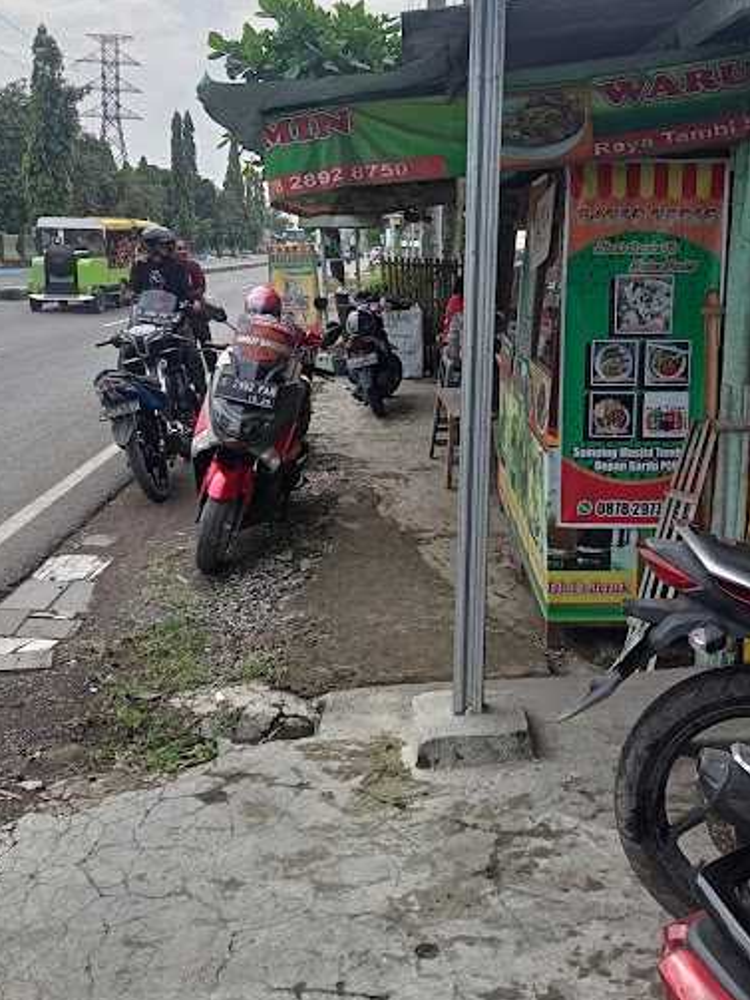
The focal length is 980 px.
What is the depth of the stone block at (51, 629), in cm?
475.8
